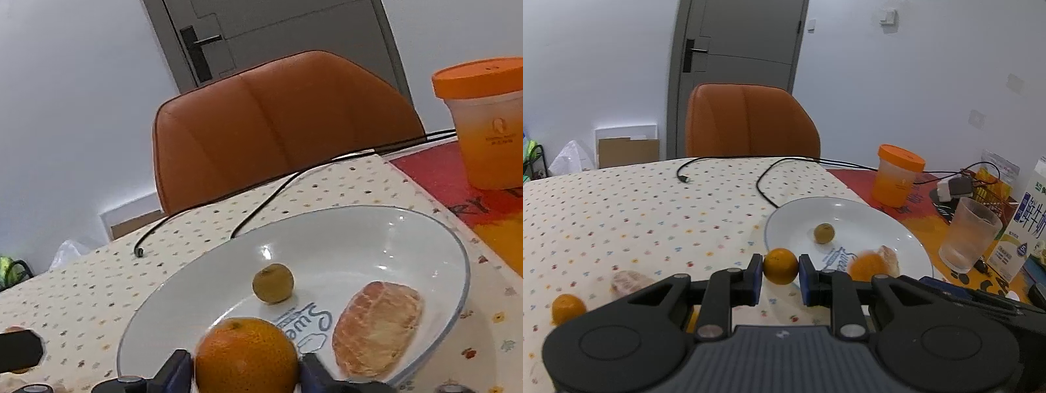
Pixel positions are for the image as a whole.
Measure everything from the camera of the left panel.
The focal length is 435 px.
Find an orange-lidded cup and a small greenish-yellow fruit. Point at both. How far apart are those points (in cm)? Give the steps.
Orange-lidded cup: at (492, 127), depth ~ 31.4 cm
Small greenish-yellow fruit: at (273, 282), depth ~ 29.1 cm
Offset in the image plane ~ 22.9 cm
Depth offset = 31.4 - 29.1 = 2.3 cm
Distance = sqrt(offset in the image plane**2 + depth offset**2) = sqrt(22.9**2 + 2.3**2) = 23.0 cm
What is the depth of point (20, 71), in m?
1.560
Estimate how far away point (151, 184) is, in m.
1.789
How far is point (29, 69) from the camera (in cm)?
156.0
